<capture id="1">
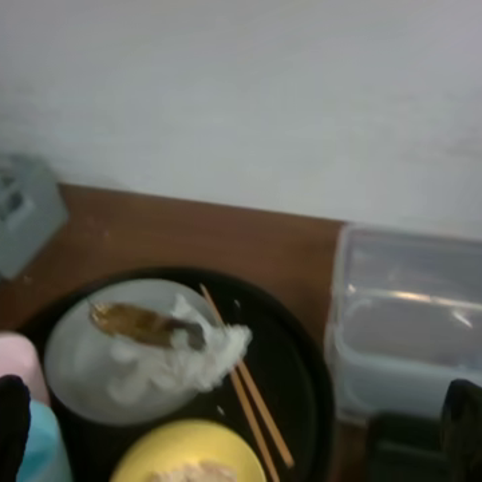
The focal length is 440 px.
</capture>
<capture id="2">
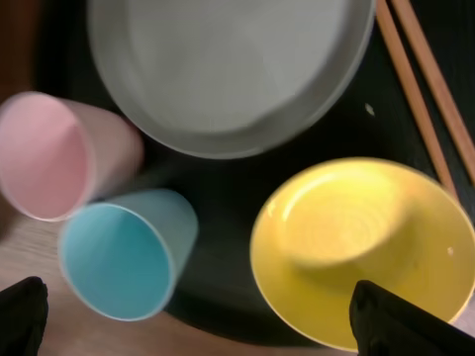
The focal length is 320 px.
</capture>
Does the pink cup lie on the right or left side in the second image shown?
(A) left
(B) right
A

